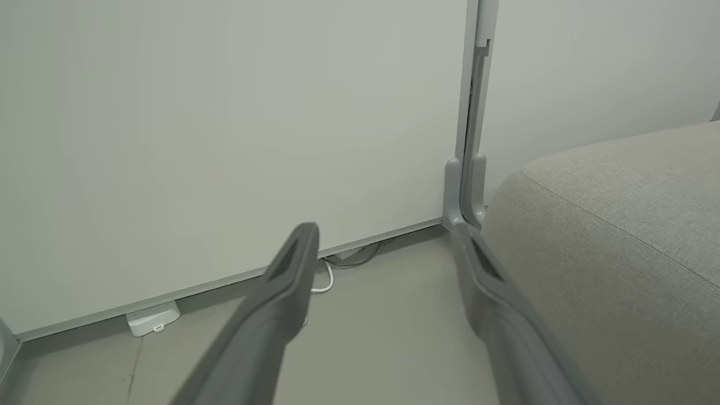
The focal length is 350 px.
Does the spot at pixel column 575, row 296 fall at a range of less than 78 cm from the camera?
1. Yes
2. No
1. Yes
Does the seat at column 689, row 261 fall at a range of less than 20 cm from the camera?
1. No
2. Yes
1. No
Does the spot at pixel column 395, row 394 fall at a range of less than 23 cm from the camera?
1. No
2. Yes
1. No
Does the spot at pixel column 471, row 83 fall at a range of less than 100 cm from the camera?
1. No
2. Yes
2. Yes
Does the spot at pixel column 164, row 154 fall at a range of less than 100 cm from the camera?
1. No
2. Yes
2. Yes
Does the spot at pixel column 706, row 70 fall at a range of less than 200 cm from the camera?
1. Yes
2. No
1. Yes
